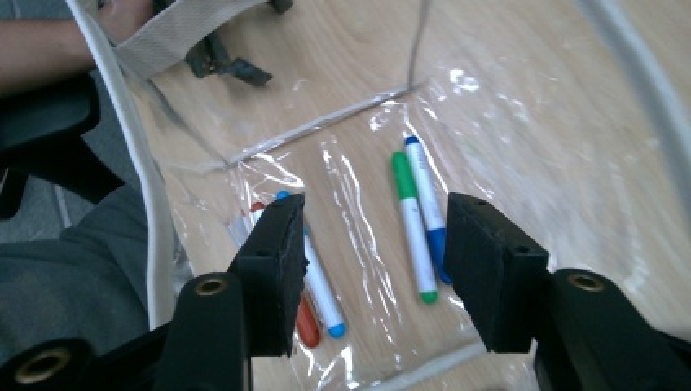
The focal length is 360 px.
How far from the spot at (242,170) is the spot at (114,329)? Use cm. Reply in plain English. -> The 3D distance between the spot at (114,329) and the spot at (242,170) comes to 17.5 centimetres.
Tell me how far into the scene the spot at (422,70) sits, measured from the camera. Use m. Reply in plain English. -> In this image, the depth of the spot at (422,70) is roughly 0.360 metres.
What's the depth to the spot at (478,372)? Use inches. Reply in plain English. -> From the viewpoint of this photo, the spot at (478,372) is 11.0 inches away.
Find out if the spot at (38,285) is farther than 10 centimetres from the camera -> yes
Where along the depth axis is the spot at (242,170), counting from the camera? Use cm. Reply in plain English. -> Seen from the camera, the spot at (242,170) lies at a depth of 34.6 centimetres.
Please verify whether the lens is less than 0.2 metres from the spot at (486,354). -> no
